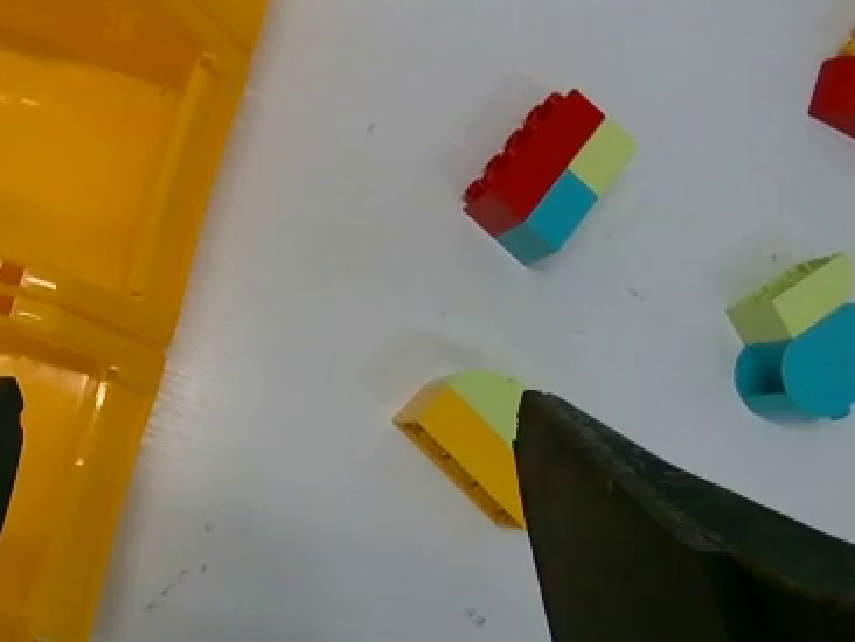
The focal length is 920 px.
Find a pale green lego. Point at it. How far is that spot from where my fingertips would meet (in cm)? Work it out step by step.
Where the fingertips would meet: pixel (261, 407), depth ~ 14.9 cm
Pale green lego: pixel (816, 285), depth ~ 40.3 cm
Ahead = object depth - fingertip depth = 40.3 - 14.9 = 25.4 cm
Right of the fingertips ~ 23.5 cm
Down from the fingertips ~ -2.5 cm
Total distance = sqrt(ahead**2 + right**2 + down**2) = sqrt(25.4**2 + 23.5**2 + (-2.5)**2) = 34.7 cm
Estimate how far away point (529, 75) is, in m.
0.424
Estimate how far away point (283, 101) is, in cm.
39.8
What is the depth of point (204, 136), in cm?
34.9
